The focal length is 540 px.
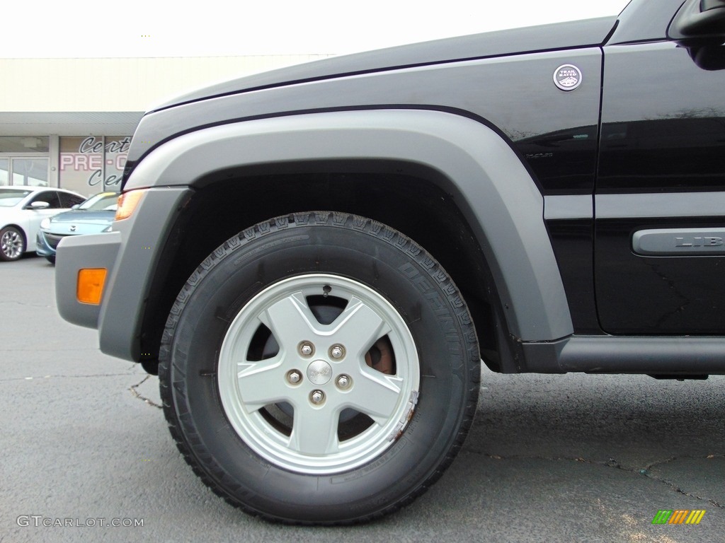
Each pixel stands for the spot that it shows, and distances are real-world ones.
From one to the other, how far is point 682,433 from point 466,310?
1618mm

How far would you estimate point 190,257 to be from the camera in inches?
74.5

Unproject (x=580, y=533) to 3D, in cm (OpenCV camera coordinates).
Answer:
(69, 82, 168)

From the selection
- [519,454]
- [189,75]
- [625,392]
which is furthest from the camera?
[189,75]

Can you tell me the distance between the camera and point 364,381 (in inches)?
66.6

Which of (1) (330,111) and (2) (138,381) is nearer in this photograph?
(1) (330,111)

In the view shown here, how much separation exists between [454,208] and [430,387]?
0.56 metres

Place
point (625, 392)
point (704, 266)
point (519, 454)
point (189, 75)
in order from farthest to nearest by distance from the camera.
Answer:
point (189, 75) > point (625, 392) > point (519, 454) > point (704, 266)

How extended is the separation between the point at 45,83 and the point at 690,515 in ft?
60.2

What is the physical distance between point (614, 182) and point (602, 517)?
1.10 metres

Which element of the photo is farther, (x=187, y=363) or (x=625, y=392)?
(x=625, y=392)

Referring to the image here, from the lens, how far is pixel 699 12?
1.49 meters

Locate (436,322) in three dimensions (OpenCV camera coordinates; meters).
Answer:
(0.22, 0.15, 1.62)

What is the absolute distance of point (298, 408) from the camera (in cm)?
171

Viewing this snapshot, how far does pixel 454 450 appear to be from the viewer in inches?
64.8

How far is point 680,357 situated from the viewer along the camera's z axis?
1.58m

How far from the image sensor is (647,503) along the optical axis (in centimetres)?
187

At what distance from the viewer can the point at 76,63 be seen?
51.2ft

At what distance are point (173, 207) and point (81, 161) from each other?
19760mm

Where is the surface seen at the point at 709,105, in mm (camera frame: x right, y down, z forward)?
(974, -466, 1506)

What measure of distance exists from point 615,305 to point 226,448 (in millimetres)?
1256

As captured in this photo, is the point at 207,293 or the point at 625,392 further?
the point at 625,392

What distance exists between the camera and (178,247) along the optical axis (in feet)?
5.87
